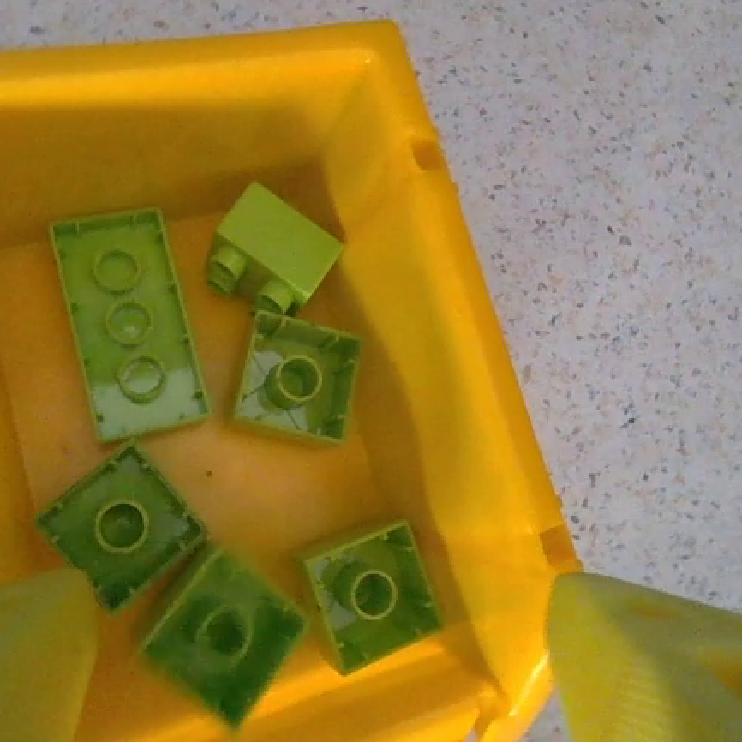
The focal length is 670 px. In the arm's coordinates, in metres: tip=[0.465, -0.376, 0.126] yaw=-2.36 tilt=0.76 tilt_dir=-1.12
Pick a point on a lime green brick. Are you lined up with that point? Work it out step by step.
Lime green brick: pixel (228, 628)
Going straight down, the gripper lands at: (231, 568)
Gap right in the image ≈ 0.001 m
Gap up in the image ≈ -0.015 m
Image right, in the arm's axes = (cos(yaw), sin(yaw)) = (cos(-2.36), sin(-2.36)) = (-0.710, -0.704)
Image up, in the arm's axes = (-sin(yaw), cos(yaw)) = (0.704, -0.710)
Move = gap right × image right + gap up × image up = 0.001 × (-0.710, -0.704) + (-0.015) × (0.704, -0.710) = (-0.011, 0.010) m
New position = tip + move = (0.465, -0.376) + (-0.011, 0.010) = (0.454, -0.366) m
Distance to move = √((-0.011)² + 0.010²) = 0.015 m
Lined up (within 0.02 m)? 0.015 < 0.02, so yes
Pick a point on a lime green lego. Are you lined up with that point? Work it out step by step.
Lime green lego: pixel (129, 319)
Going straight down, the gripper lands at: (231, 568)
Gap right in the image ≈ -0.028 m
Gap up in the image ≈ 0.067 m
Image right, in the arm's axes = (cos(yaw), sin(yaw)) = (cos(-2.36), sin(-2.36)) = (-0.710, -0.704)
Image up, in the arm's axes = (-sin(yaw), cos(yaw)) = (0.704, -0.710)
Move = gap right × image right + gap up × image up = -0.028 × (-0.710, -0.704) + 0.067 × (0.704, -0.710) = (0.067, -0.028) m
New position = tip + move = (0.465, -0.376) + (0.067, -0.028) = (0.532, -0.404) m
Distance to move = √(0.067² + (-0.028)²) = 0.073 m
Lined up (within 0.02 m)? 0.073 ≥ 0.02, so no
